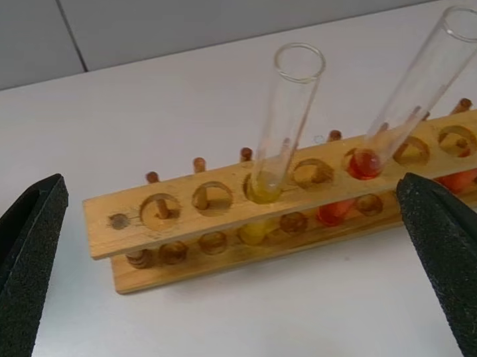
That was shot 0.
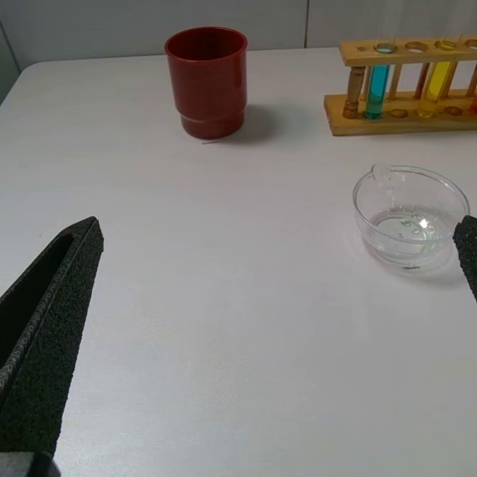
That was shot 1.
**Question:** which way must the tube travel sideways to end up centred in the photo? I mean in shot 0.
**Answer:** Left

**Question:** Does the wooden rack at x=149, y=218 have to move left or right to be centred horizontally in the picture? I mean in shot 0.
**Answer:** Right

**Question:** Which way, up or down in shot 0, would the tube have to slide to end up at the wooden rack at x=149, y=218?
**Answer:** Down

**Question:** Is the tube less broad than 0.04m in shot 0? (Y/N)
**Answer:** Y

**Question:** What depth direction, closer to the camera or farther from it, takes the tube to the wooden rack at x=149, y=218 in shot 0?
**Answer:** Farther

